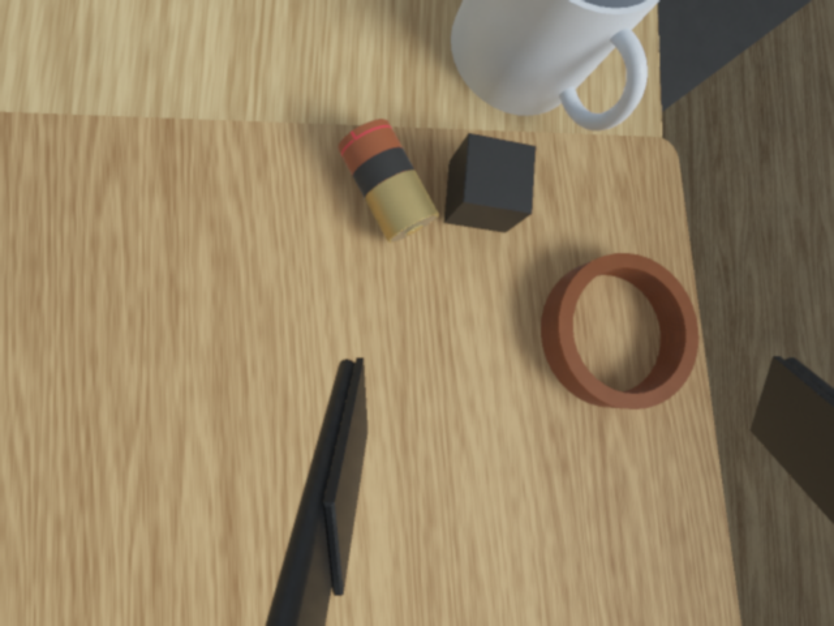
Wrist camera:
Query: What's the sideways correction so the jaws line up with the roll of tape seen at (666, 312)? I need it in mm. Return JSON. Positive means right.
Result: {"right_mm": 129}
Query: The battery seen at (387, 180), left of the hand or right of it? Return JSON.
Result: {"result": "left"}
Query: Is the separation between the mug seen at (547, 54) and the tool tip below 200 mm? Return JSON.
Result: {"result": false}
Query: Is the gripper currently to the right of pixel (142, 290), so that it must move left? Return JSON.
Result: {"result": true}
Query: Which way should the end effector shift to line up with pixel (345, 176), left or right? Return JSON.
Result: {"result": "left"}
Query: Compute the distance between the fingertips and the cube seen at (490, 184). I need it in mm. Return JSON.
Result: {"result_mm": 210}
